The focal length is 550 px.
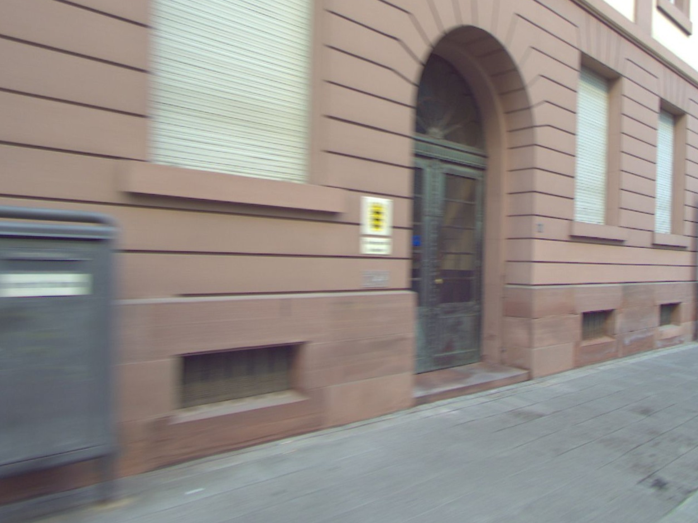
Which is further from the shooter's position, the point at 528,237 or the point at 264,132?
the point at 528,237

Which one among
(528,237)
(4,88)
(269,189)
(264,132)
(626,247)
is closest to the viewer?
(4,88)

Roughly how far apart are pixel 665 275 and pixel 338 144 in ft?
23.3

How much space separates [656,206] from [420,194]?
491 centimetres

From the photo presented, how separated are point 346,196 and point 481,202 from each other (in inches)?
109

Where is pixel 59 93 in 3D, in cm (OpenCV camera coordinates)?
(-162, -91, 331)

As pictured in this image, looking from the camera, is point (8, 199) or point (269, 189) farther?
point (269, 189)

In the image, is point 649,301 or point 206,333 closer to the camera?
point 206,333

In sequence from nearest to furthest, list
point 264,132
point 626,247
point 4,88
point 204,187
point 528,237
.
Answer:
1. point 4,88
2. point 204,187
3. point 264,132
4. point 528,237
5. point 626,247

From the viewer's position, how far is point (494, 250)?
6758 millimetres

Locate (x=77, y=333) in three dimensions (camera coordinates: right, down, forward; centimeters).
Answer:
(-132, 34, 285)

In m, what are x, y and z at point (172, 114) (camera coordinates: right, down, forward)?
(-1.20, -0.97, 3.96)

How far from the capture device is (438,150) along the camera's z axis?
6246 mm

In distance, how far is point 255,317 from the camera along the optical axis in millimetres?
4045

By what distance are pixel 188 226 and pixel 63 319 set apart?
113cm

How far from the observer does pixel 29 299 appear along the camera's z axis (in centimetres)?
272

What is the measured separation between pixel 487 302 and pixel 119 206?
4.59 meters

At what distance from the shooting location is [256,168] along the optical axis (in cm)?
437

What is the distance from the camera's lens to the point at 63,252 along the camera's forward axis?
2.81 metres

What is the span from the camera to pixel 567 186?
6.82 m

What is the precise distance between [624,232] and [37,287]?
7467 mm

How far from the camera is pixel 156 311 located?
361 cm

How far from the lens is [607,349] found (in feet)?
24.6
